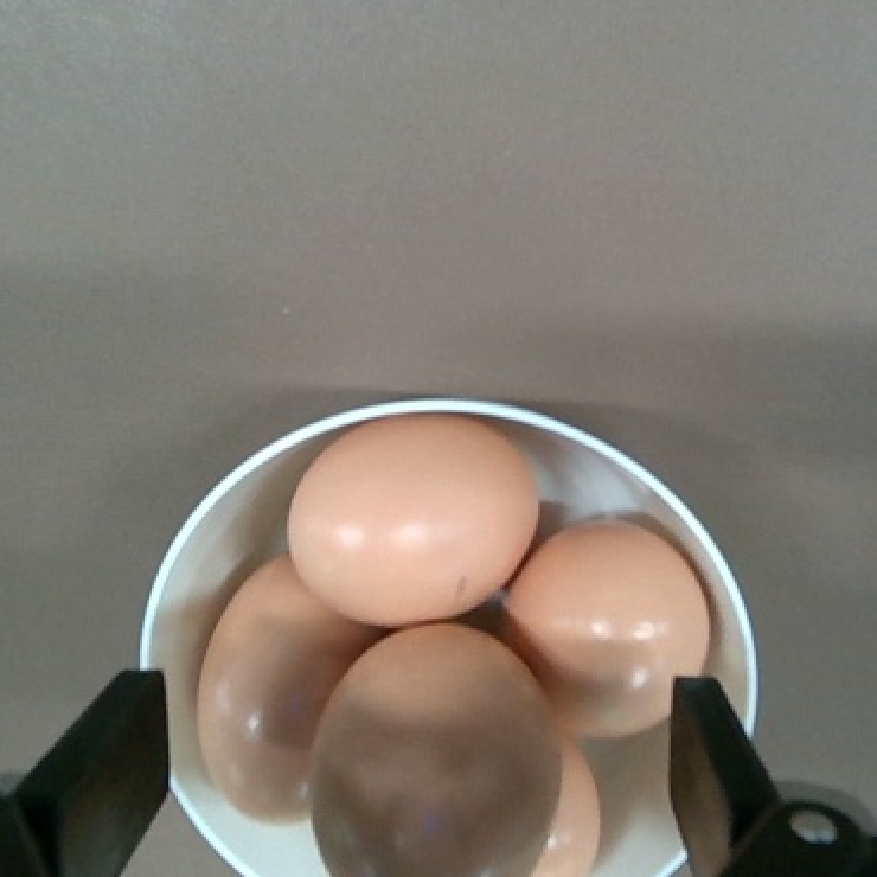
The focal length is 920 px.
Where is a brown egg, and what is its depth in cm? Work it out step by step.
Pixel: (437, 754)
Endpoints: (314, 776), (560, 776)
Apparent size = 560 - 314 = 246 px
Actual size ≈ 4.2 cm
Distance = focal length × actual size / apparent size = 920 × 4.2 / 246 = 15.7 cm
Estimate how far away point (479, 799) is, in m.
0.148
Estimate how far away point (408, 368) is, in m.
0.212
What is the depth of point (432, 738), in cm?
15.1
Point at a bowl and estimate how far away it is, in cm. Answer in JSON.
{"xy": [589, 482], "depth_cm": 19.2}
